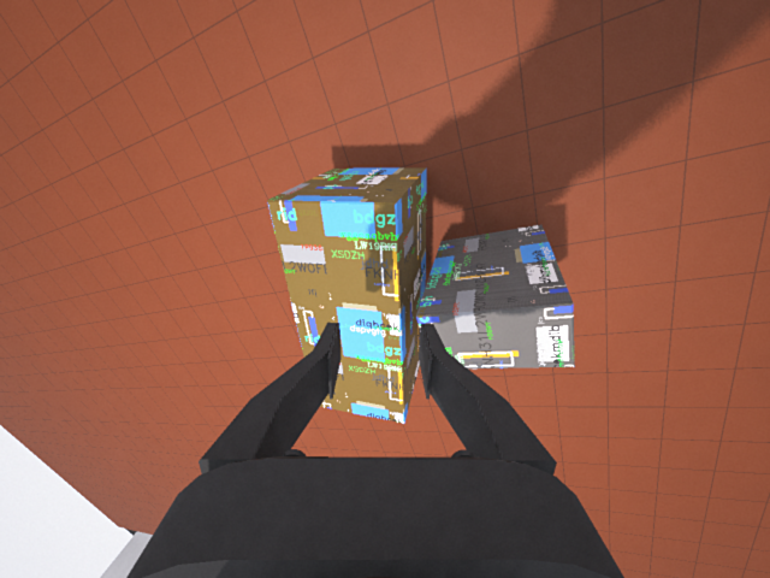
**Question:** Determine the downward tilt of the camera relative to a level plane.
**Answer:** Roughly 56°.

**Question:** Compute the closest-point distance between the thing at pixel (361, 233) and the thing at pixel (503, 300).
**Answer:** Roughly 1.2 cm.

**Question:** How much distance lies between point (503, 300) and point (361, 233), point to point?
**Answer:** Roughly 7.8 cm.

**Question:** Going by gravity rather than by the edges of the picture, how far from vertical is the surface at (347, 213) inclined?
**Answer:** Roughly 90°.

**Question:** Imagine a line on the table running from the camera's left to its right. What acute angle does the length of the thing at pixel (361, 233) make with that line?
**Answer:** Roughly 87°.

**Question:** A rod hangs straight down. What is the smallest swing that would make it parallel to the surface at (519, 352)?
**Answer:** Roughly 90°.

